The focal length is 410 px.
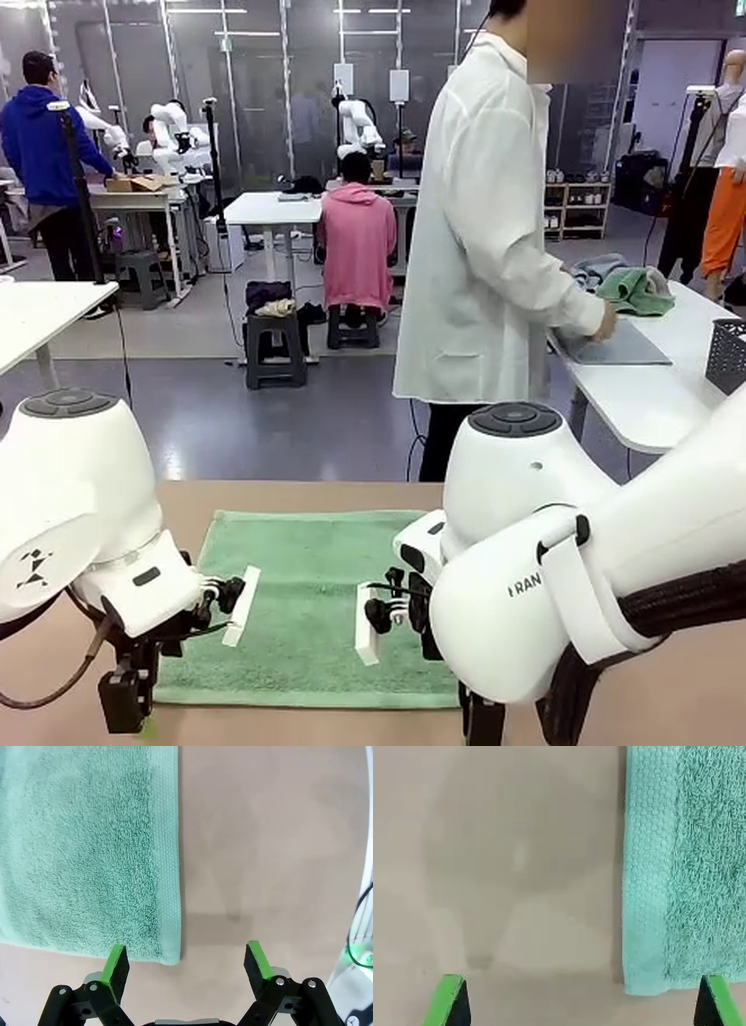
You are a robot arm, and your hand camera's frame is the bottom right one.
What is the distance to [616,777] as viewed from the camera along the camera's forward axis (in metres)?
0.13

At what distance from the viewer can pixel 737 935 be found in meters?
0.15

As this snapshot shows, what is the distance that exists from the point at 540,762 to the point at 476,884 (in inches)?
1.90

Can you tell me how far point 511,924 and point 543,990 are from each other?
0.03 metres

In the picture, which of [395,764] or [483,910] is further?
[483,910]

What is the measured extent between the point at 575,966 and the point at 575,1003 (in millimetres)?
18

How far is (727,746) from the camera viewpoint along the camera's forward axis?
0.412 feet

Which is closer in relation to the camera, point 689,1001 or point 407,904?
point 407,904

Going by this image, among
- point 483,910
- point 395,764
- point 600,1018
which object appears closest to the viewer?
point 395,764

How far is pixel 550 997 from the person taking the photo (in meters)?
0.16

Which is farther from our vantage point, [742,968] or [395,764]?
[742,968]

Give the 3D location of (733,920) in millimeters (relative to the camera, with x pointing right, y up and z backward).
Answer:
(68, -14, -150)

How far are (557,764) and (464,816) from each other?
35 mm

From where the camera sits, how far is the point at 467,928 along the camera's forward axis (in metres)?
0.15

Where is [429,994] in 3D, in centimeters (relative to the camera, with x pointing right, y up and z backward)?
(-5.5, -4.5, -16.2)

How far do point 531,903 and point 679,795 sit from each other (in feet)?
0.21

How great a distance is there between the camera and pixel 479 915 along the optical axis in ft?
0.49

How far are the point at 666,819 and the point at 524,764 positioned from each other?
5.2 centimetres

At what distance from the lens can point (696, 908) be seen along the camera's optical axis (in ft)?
0.49

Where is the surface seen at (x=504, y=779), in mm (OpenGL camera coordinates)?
(-18, 35, -129)

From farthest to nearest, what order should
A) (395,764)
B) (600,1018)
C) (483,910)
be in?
(600,1018) → (483,910) → (395,764)

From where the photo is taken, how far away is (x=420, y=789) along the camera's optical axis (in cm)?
13.0

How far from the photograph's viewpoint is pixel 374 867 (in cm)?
14.0
